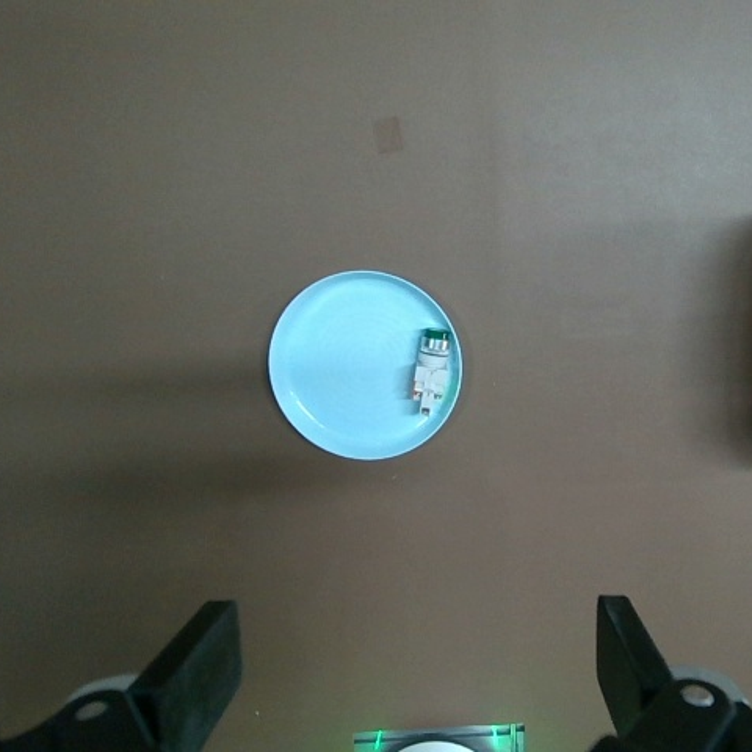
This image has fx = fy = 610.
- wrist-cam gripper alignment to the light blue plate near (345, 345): 10.1 cm left and 6.0 cm up.
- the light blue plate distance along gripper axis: 43.3 cm.
